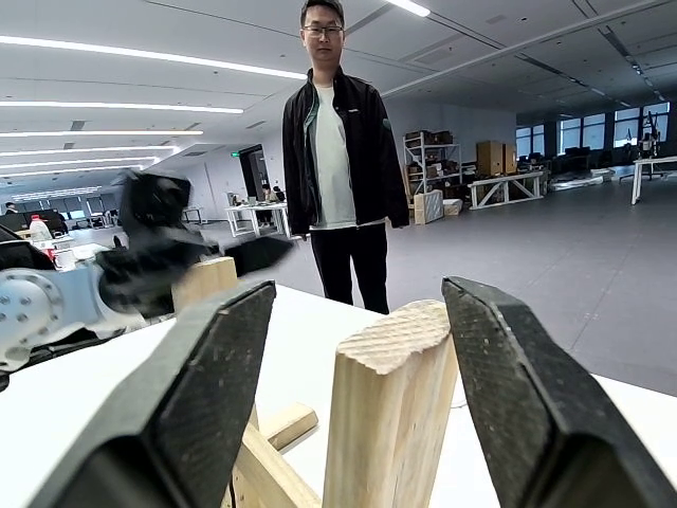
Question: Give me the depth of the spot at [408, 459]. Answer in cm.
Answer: Estimated at 10.1 centimetres.

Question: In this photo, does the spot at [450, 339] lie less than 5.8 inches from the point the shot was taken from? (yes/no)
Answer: yes

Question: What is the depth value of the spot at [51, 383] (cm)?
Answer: The depth is 58.9 centimetres.

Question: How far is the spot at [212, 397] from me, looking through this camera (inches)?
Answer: About 2.6 inches.

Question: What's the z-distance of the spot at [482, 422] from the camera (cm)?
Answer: The camera is 7.6 centimetres from the spot at [482, 422].

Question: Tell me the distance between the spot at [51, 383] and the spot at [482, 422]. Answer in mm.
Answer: It comes to 796 millimetres.

